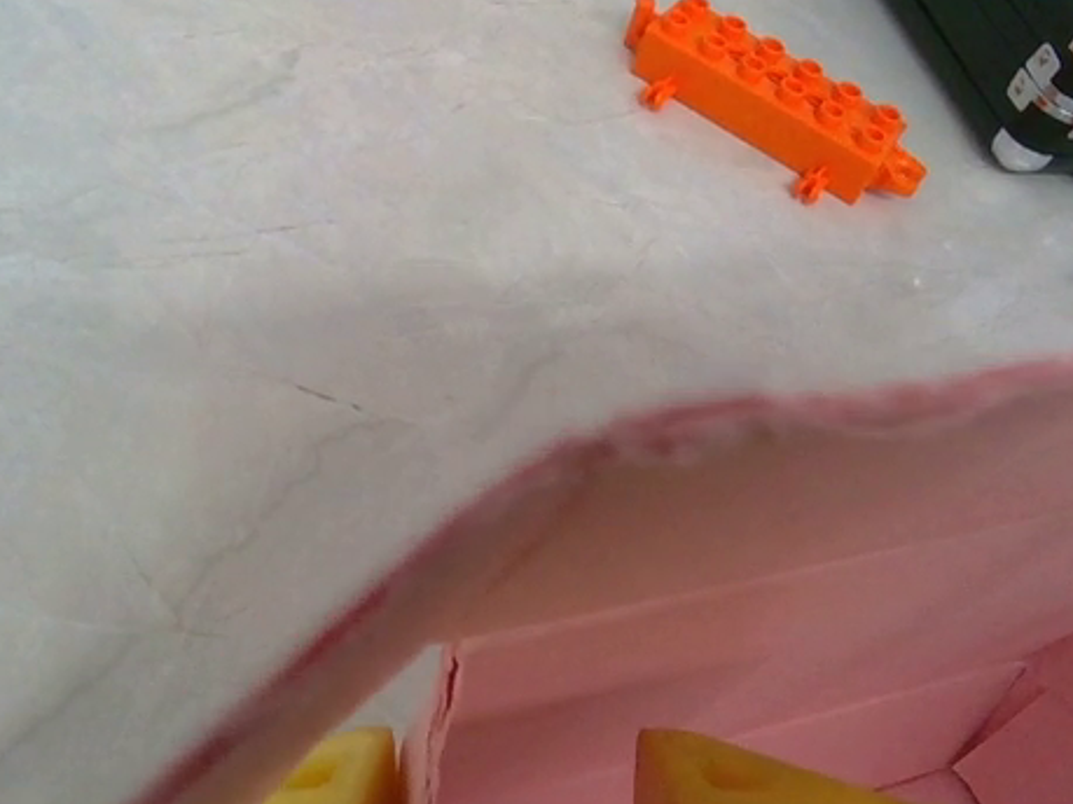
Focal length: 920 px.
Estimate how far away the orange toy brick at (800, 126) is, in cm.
33.5
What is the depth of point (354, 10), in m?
0.326
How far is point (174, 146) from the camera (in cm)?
27.3
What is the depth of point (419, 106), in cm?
30.6
